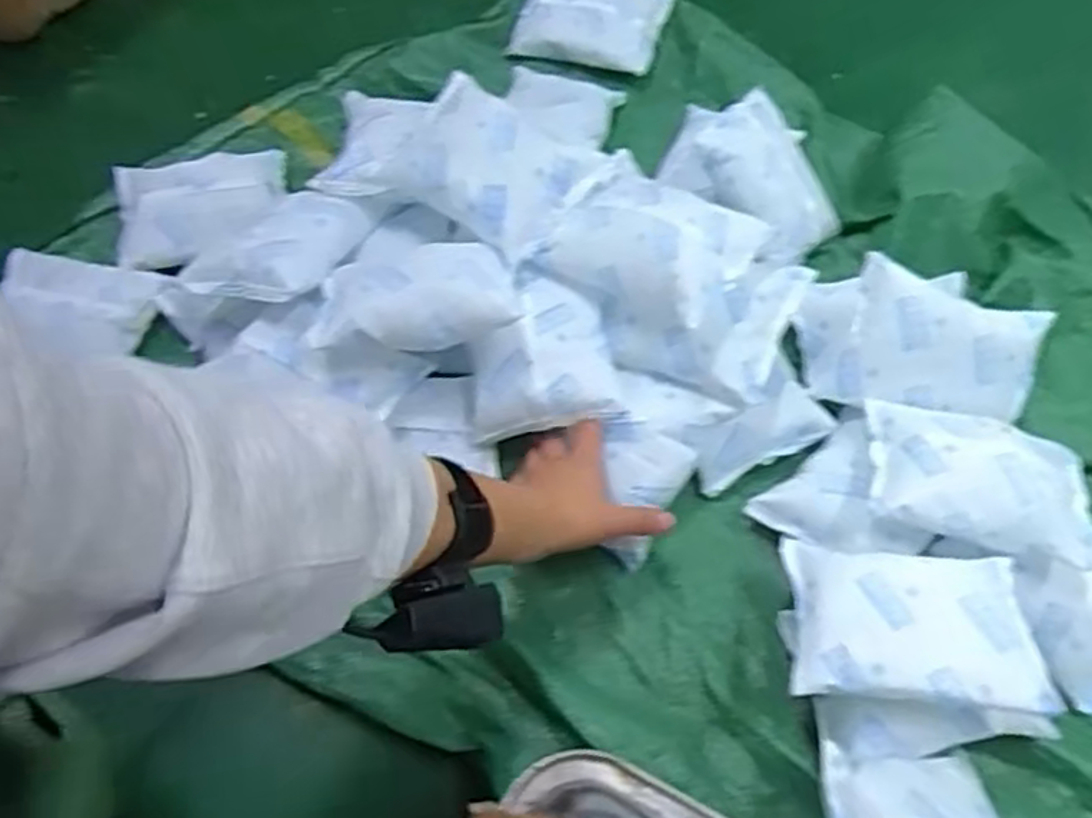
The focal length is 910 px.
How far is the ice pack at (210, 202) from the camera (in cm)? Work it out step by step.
Opposite edges: (121, 218), (285, 193)
Physical size ≈ 15.0 cm
Size in the image = √((285 − 121)² + (218 − 193)²) = 166 px
Depth = focal length × physical size ÷ size in the image = 910 × 15.0 ÷ 166 = 82.2 cm
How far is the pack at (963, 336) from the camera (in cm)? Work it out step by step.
Opposite edges: (857, 321), (1032, 380)
Physical size ≈ 14.0 cm
Size in the image = √((1032 − 857)² + (380 − 321)²) = 185 px
Depth = focal length × physical size ÷ size in the image = 910 × 14.0 ÷ 185 = 68.9 cm
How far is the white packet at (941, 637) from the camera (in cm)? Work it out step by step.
Opposite edges: (790, 680), (1064, 702)
Physical size ≈ 17.7 cm
Size in the image = √((1064 − 790)² + (702 − 680)²) = 275 px
Depth = focal length × physical size ÷ size in the image = 910 × 17.7 ÷ 275 = 58.6 cm
